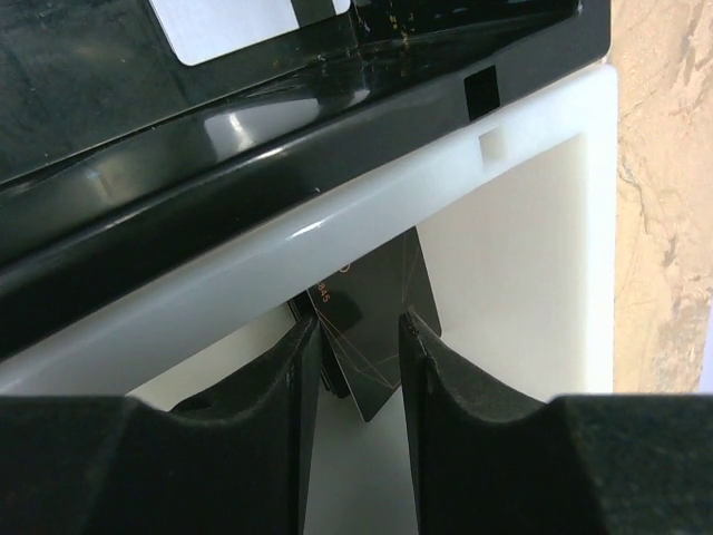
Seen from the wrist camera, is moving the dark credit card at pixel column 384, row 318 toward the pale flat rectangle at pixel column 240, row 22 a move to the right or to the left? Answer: left
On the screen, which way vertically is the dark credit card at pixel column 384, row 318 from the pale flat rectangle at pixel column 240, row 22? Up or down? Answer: down
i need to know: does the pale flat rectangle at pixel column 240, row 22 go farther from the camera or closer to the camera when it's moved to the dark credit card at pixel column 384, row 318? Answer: farther
